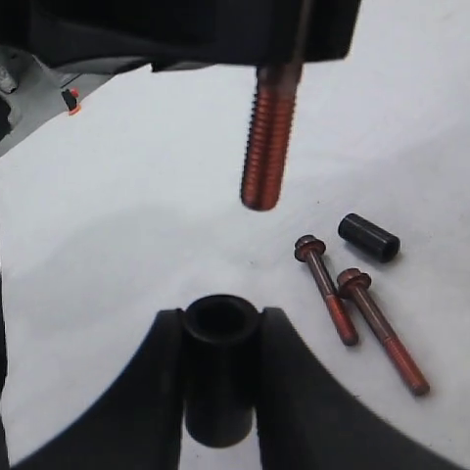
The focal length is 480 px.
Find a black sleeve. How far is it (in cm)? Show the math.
Pixel: (219, 392)
Opposite edges: (222, 295), (222, 447)
Size in pixels = 447 - 295 = 152 px
True size ≈ 3.7 cm
Distance = focal length * true size / size in pixels = 480 * 3.7 / 152 = 11.7 cm
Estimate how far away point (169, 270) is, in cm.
36.3
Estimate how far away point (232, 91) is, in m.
0.486
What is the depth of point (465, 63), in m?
0.362
